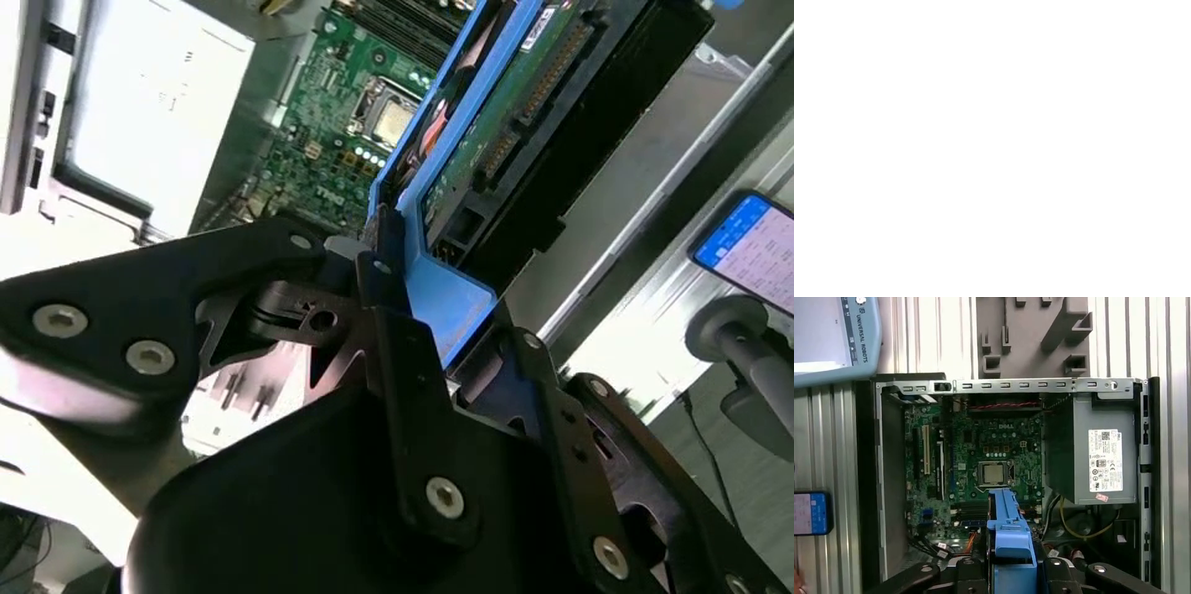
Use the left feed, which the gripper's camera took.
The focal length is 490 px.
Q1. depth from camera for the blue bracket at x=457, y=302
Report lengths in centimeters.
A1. 12.8

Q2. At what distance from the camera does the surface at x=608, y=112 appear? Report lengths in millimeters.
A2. 109

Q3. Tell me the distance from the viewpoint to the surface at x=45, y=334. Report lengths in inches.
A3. 2.5

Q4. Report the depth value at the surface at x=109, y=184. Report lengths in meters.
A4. 0.293

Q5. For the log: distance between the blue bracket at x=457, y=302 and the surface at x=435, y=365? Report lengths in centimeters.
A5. 4.1

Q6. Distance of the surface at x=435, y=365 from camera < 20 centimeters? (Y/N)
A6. Y

